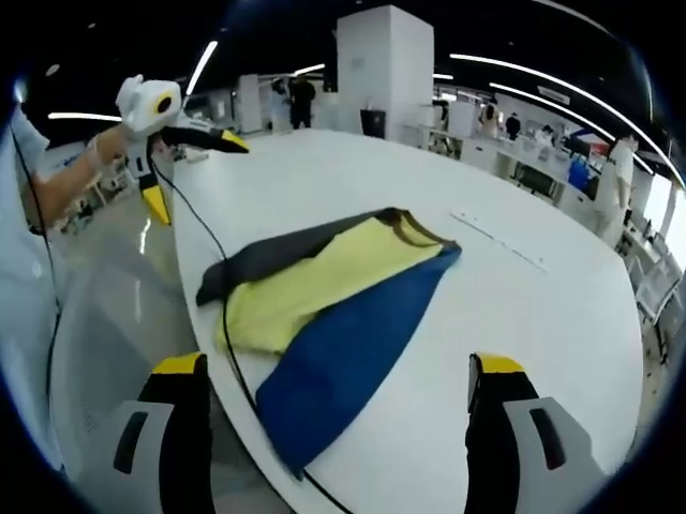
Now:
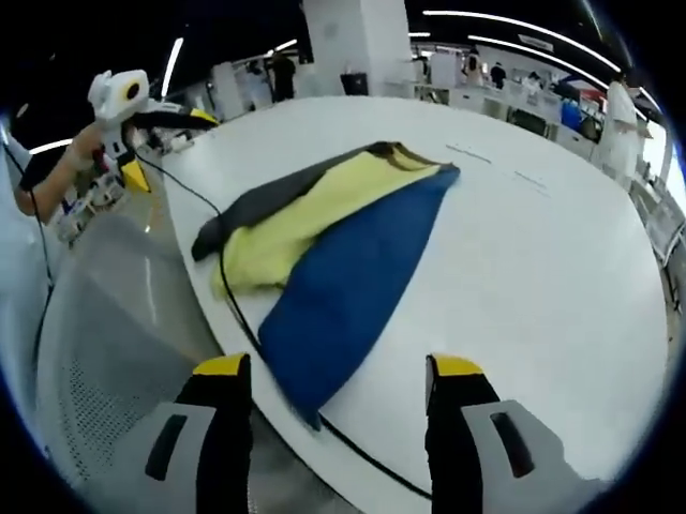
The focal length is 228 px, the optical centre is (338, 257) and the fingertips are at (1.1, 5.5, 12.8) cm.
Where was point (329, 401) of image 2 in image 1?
[314, 460]
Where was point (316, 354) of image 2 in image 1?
[306, 423]
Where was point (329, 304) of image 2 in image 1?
[321, 379]
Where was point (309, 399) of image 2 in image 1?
[295, 457]
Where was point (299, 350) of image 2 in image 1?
[291, 418]
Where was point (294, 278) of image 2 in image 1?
[292, 350]
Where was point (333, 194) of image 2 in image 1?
[339, 265]
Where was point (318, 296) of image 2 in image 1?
[313, 370]
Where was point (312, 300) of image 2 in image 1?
[306, 374]
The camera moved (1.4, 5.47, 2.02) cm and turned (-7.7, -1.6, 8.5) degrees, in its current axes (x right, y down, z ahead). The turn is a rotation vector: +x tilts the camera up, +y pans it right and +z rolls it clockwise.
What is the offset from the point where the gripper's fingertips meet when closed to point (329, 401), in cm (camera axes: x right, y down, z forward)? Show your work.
Same point in image 1: (314, 460)
Lens distortion: too large to triangulate
Depth ≈ 15.2 cm
Right of the camera ≈ -0.6 cm
Down from the camera ≈ 11.2 cm
From the fingertips = (right, down, depth) - fingertips = (-0.6, 11.2, 15.2) - (1.1, 5.5, 12.8) = (-1.7, 5.7, 2.4) cm
Would closing now pinch that exact spot? no
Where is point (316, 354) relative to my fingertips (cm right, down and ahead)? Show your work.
Same point in image 1: (306, 423)
Lens distortion: too large to triangulate
Depth ≈ 16.4 cm
Right of the camera ≈ -1.7 cm
Down from the camera ≈ 7.5 cm
From the fingertips = (right, down, depth) - fingertips = (-1.7, 7.5, 16.4) - (1.1, 5.5, 12.8) = (-2.8, 2.0, 3.6) cm
Would closing now pinch that exact spot? no
